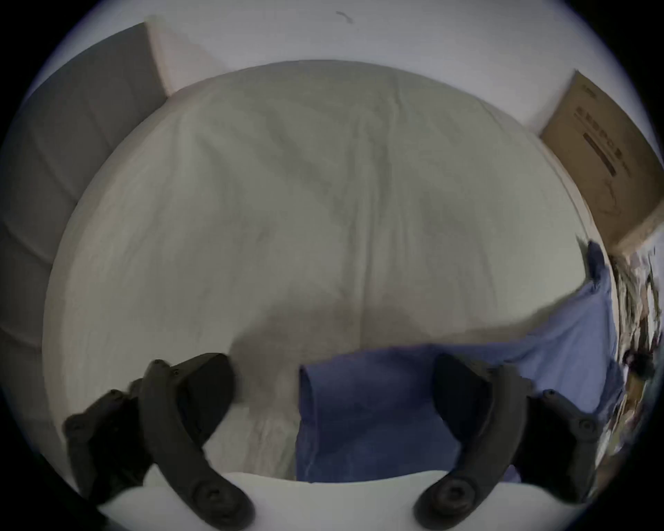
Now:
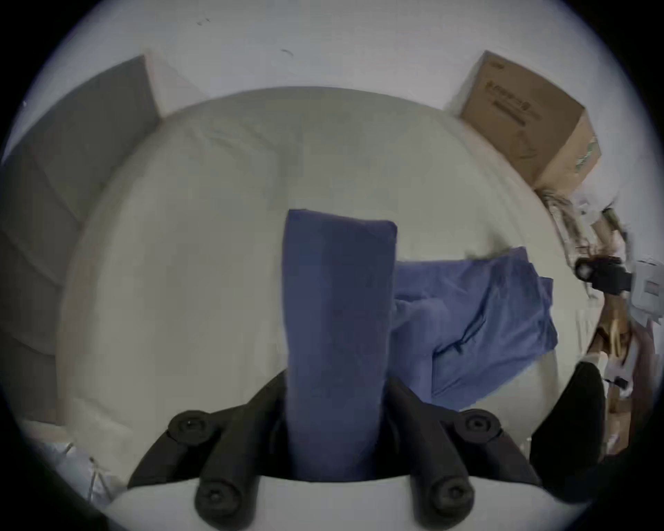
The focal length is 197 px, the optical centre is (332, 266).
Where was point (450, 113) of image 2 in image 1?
[531, 130]
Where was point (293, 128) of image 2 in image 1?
[347, 121]
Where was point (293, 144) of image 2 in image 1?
[348, 165]
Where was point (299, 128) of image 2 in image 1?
[360, 122]
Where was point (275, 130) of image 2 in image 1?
[310, 120]
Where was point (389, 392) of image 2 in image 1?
on the gripper
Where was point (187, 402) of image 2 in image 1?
out of view
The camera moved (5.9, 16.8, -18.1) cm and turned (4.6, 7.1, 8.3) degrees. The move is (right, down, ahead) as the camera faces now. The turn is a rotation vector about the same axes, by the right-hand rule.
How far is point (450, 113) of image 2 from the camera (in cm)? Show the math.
In image 1: (531, 130)
Lens distortion: too large to triangulate
Estimated depth ~ 72.6 cm
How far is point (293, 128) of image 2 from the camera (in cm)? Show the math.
In image 1: (347, 121)
Lens distortion: too large to triangulate
Estimated depth ~ 36.2 cm
